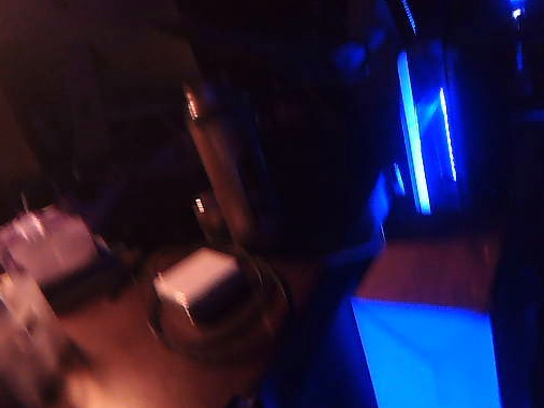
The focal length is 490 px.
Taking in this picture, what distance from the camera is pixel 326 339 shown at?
518 mm

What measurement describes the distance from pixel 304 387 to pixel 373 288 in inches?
5.02

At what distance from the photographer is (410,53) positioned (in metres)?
0.697

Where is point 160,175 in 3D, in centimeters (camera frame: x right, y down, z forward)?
(-23.2, -5.9, 102.9)

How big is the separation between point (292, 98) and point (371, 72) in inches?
8.47

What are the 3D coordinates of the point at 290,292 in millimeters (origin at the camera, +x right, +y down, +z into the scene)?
(20, 96, 527)

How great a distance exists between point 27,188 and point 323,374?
77.1 centimetres

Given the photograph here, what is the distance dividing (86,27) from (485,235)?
982 mm

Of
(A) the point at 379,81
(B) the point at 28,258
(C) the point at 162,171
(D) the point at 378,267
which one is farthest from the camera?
(C) the point at 162,171

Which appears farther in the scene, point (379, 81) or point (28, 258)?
point (379, 81)

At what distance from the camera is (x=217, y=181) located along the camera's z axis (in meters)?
0.586

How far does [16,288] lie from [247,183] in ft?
0.882

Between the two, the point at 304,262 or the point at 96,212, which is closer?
the point at 304,262

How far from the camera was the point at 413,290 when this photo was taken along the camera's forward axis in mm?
417

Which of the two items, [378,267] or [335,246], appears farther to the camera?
[335,246]

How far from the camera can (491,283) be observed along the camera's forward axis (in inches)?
15.58

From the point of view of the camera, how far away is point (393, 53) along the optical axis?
70.3 cm

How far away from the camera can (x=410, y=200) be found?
0.773m

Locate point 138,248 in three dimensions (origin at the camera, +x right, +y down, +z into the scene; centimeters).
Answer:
(-20.3, 6.8, 75.5)

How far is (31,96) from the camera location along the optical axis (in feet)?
3.310

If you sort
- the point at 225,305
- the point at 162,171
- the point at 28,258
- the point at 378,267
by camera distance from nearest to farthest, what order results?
the point at 378,267, the point at 225,305, the point at 28,258, the point at 162,171

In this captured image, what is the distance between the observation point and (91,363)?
523 millimetres

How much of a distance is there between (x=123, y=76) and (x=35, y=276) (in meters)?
0.618
